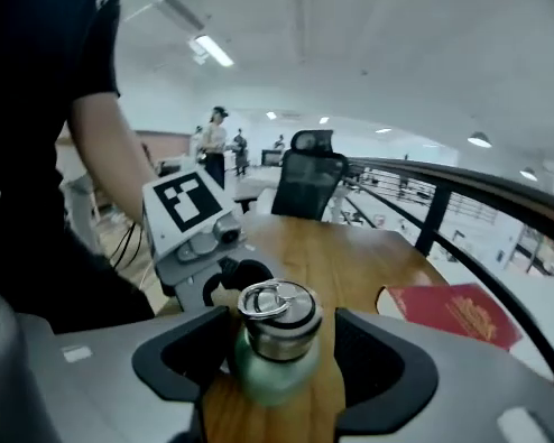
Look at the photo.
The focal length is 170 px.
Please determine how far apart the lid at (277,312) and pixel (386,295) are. Roughly 23.2 cm.
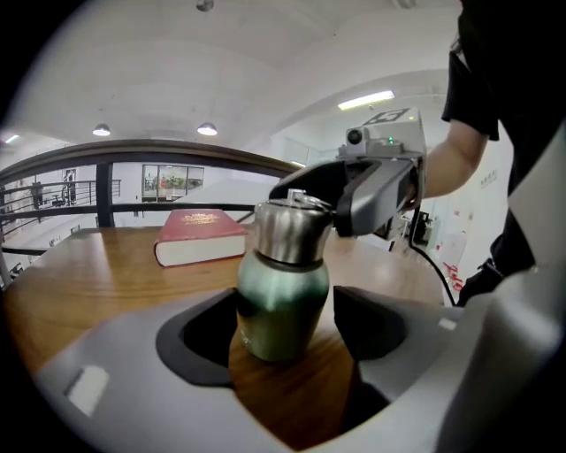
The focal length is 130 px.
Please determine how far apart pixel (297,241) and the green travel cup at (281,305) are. Roughly 4.5 cm.
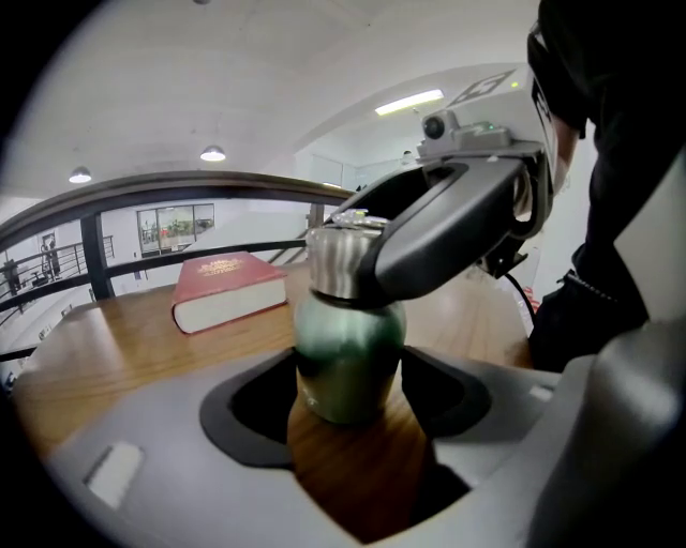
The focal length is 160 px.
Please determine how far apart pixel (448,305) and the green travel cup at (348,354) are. Roughly 27.8 cm.
